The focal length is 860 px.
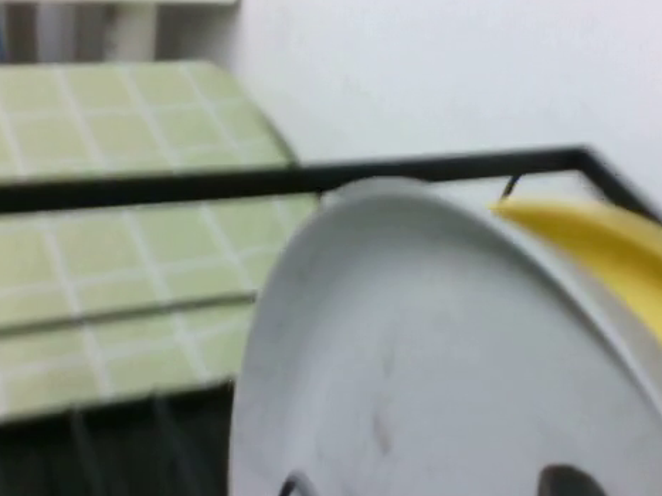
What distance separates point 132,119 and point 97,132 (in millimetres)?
26

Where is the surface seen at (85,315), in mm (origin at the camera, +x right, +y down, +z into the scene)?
(-112, 31, 400)

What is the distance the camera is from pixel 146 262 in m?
0.434

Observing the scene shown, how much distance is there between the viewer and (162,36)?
0.777 meters

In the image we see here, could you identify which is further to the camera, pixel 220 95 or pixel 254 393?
pixel 220 95

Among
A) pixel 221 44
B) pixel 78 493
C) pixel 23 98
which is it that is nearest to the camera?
pixel 78 493

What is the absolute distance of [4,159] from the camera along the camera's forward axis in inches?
18.83

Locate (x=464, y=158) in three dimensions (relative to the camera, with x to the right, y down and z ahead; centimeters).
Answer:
(4.8, -3.2, 31.0)

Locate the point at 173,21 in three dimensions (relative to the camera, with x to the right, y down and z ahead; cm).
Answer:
(-13.5, -19.4, 76.4)

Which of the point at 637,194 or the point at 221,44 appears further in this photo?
the point at 221,44

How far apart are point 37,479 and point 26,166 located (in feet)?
0.729

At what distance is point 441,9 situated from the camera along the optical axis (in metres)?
0.450

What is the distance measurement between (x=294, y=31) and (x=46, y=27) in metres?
0.508

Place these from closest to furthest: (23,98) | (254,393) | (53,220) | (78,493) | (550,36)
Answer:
(254,393) → (78,493) → (550,36) → (53,220) → (23,98)

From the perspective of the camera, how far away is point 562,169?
0.328 meters

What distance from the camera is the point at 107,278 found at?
421 millimetres

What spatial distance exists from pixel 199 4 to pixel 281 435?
54.3 cm

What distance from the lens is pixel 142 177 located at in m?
0.263

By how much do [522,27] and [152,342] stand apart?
22.1 centimetres

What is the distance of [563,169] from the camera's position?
12.93 inches

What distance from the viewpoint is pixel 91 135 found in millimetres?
509

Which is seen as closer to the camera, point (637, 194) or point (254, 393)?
point (254, 393)

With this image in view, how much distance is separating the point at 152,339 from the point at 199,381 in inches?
1.28
